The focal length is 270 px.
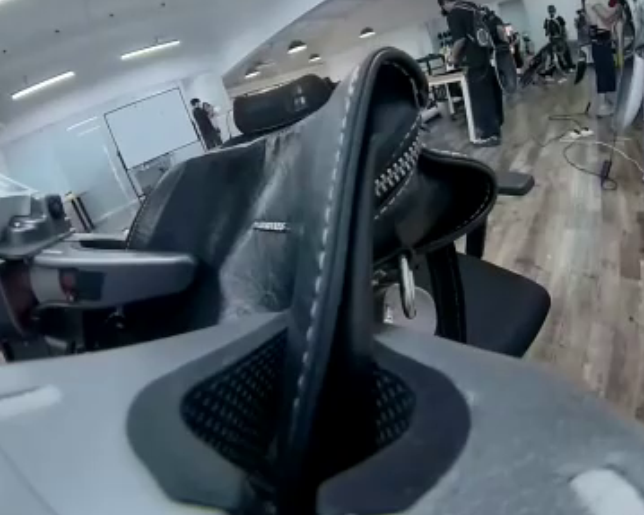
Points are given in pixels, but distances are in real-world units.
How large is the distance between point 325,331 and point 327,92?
906 mm

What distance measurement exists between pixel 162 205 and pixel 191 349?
0.126 m

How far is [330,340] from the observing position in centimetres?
9.5

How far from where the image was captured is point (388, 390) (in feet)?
0.286

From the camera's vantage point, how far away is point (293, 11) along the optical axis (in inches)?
112.17

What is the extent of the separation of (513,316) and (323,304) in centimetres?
57.4

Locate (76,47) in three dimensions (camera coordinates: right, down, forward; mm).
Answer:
(-4323, -3323, 2693)

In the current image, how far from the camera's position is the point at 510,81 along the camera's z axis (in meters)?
1.788

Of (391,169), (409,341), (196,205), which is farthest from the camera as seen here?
(196,205)

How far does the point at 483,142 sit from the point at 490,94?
18.68 inches

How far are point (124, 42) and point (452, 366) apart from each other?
5.901m

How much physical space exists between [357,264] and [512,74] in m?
2.808

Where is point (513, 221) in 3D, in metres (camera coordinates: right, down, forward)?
(1.087, -0.152, 1.367)

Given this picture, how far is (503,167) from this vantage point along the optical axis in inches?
72.13

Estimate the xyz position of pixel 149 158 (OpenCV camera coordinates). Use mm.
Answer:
(-2515, -1322, 3318)

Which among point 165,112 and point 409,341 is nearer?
point 409,341

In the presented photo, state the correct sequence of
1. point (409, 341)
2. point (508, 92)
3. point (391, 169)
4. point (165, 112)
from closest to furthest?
point (409, 341), point (391, 169), point (508, 92), point (165, 112)

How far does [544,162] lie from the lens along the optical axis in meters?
1.669

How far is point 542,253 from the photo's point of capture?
112.0 cm

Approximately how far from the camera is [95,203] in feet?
14.246

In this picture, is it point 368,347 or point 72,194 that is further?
point 72,194

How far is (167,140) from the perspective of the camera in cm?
335.4

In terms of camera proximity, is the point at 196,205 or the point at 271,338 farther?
the point at 196,205
